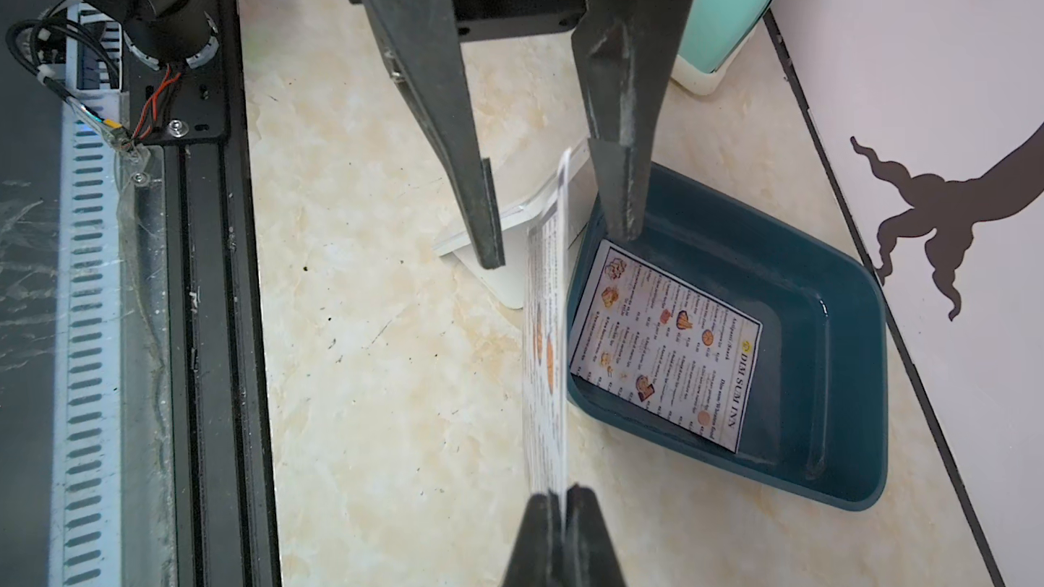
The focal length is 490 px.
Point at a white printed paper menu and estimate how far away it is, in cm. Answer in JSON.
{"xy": [665, 346], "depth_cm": 52.0}
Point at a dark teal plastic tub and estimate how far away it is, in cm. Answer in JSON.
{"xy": [815, 436], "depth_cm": 54.0}
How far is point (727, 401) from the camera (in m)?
0.521
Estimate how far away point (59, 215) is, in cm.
39.1
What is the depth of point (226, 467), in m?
0.375
